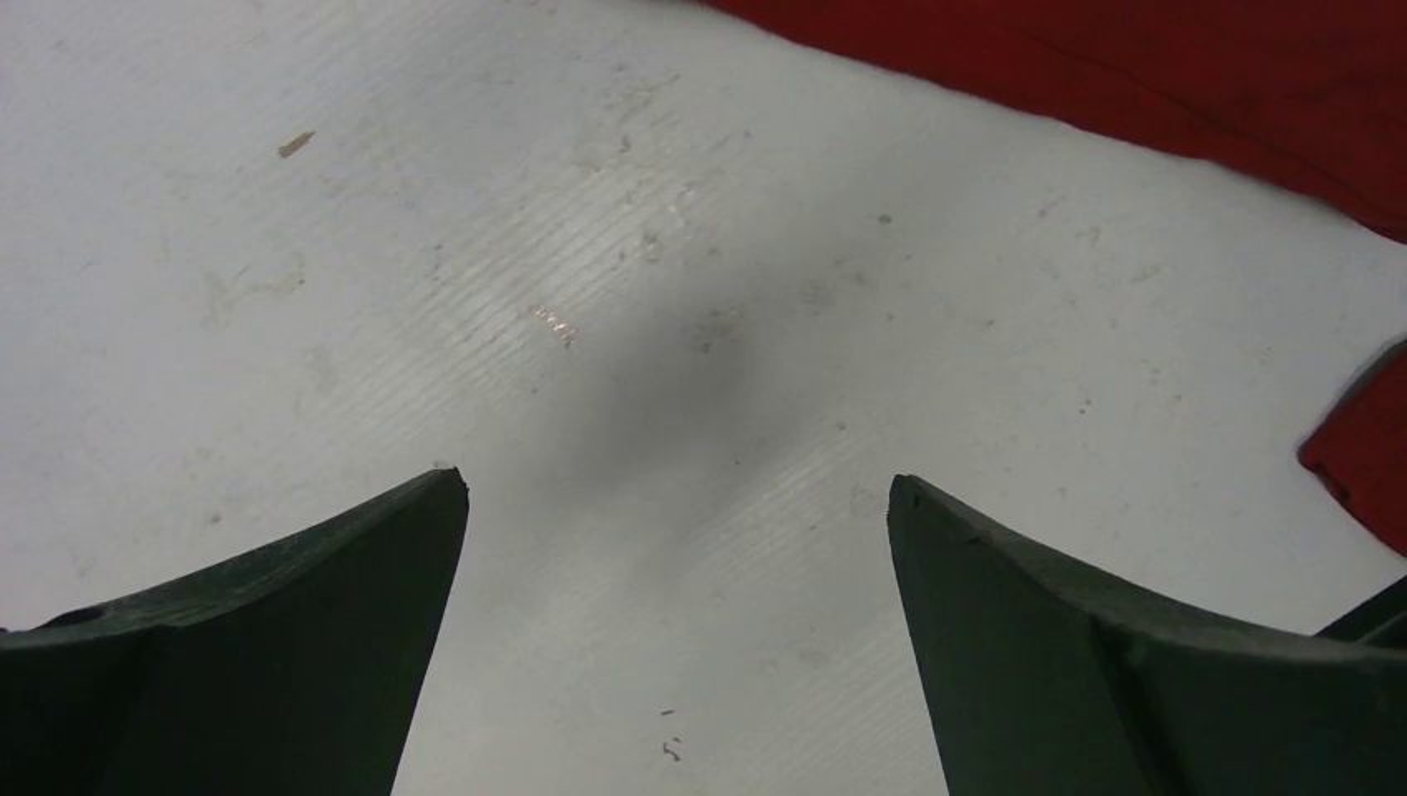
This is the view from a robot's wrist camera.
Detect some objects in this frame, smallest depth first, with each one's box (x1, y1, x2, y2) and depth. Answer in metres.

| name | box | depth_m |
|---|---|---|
| red cloth | [708, 0, 1407, 242] | 0.226 |
| red cloth | [1299, 347, 1407, 556] | 0.247 |

